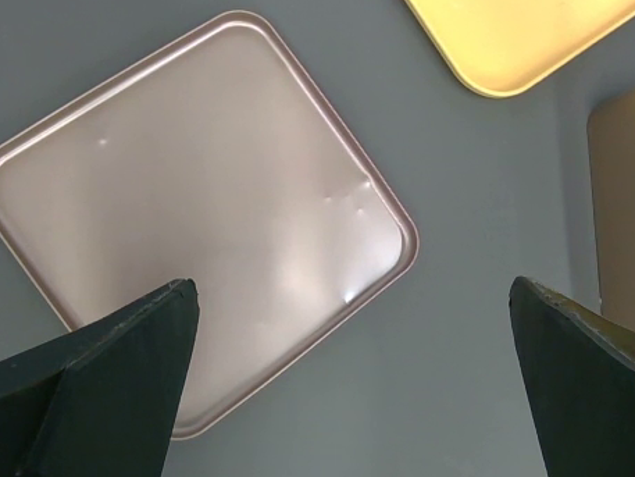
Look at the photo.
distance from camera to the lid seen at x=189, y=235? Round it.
31cm
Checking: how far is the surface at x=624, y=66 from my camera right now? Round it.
36cm
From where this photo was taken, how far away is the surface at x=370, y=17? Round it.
34cm
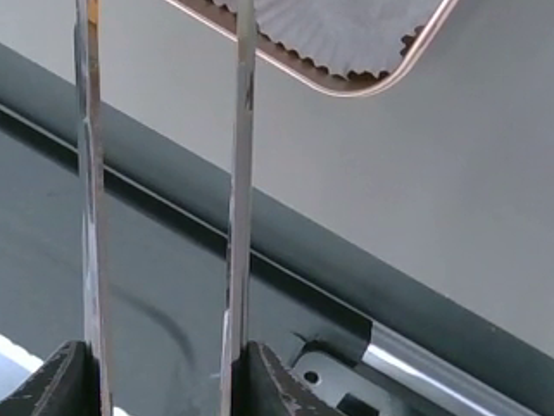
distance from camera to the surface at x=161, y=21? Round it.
28cm
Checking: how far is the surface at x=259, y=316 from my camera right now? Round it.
32cm
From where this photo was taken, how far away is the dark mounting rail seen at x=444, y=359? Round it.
31cm
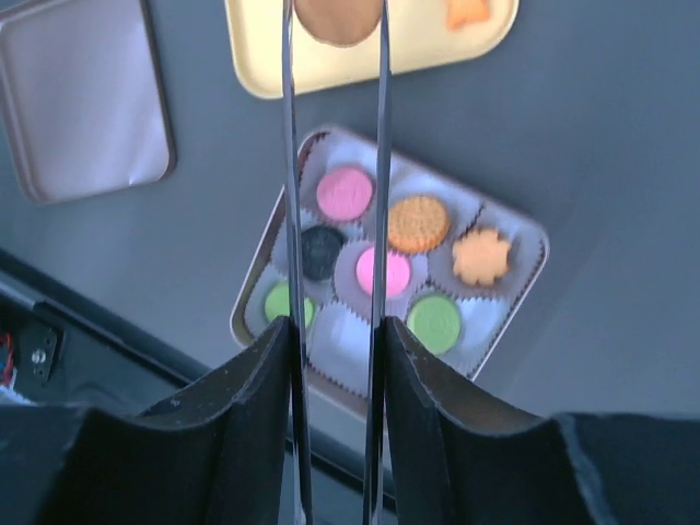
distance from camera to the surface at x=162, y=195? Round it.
41cm
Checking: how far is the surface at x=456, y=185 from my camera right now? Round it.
30cm
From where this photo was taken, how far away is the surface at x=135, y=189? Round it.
41cm
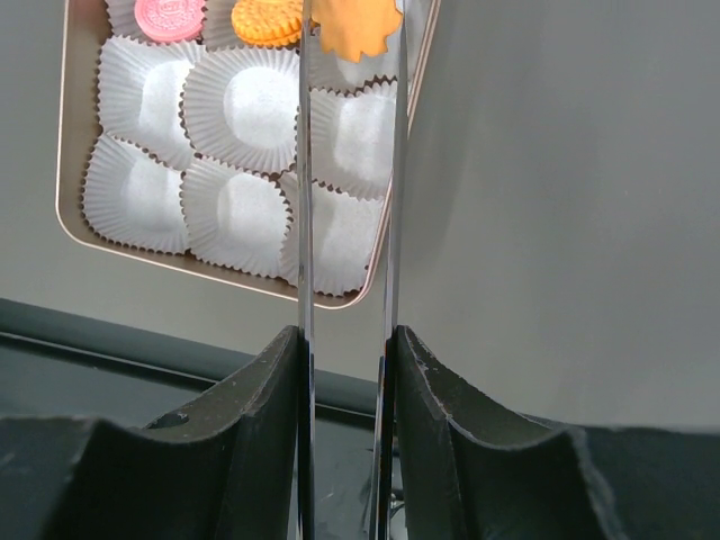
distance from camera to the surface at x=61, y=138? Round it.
24cm
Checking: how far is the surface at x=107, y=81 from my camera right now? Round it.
26cm
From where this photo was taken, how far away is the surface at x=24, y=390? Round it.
35cm
